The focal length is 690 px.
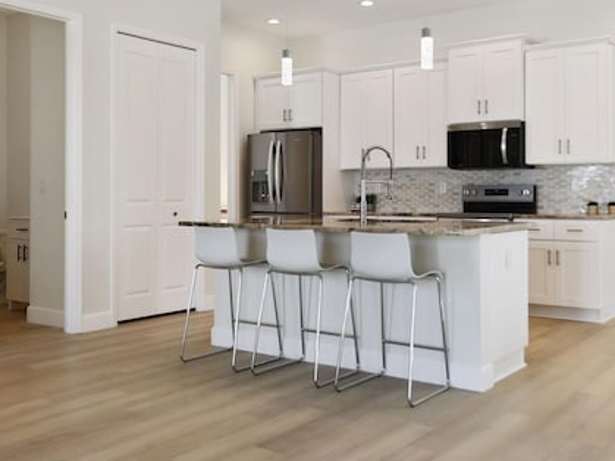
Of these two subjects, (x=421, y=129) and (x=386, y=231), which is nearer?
(x=386, y=231)

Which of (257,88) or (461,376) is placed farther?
(257,88)

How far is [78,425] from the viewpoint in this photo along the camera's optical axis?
326 cm

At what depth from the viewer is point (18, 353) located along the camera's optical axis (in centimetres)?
481

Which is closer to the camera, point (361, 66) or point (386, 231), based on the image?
point (386, 231)

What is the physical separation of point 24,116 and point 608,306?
19.3 ft

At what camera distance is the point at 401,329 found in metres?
3.97

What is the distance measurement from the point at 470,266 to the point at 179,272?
3.33 metres

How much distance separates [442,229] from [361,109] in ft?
13.3

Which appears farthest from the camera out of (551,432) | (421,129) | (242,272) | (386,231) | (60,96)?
(421,129)

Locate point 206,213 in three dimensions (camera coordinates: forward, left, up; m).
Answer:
(6.47, 0.93, 0.16)

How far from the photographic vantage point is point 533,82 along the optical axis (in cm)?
602

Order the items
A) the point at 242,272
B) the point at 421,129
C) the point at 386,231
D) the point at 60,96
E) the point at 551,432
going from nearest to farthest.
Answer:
the point at 551,432
the point at 386,231
the point at 242,272
the point at 60,96
the point at 421,129

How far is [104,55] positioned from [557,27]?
157 inches

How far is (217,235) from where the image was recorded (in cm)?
440

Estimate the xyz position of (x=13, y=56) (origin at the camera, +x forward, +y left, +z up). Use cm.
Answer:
(728, 297, 177)

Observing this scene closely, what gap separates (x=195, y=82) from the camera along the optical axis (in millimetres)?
6360

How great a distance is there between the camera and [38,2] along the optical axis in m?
5.15

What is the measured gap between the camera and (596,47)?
5.68 metres

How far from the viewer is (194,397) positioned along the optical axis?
3.67 m

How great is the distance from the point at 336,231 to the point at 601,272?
9.18ft

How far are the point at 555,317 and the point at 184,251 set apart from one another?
334 cm

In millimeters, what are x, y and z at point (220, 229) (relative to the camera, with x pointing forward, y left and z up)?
(4382, 536, 5)
